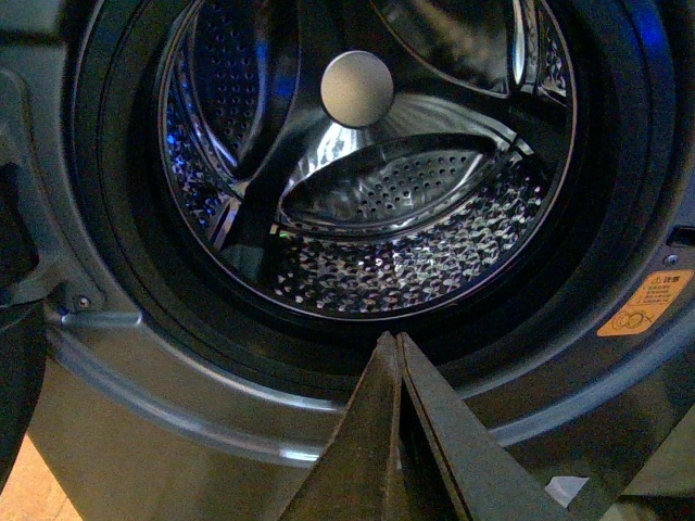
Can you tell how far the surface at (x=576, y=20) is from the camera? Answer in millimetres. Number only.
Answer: 239
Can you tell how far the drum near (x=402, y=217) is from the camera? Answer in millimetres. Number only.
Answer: 778
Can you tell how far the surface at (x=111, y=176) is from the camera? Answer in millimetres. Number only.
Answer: 250
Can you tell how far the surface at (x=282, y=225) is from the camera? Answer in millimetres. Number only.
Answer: 771
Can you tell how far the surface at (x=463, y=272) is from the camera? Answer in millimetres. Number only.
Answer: 654
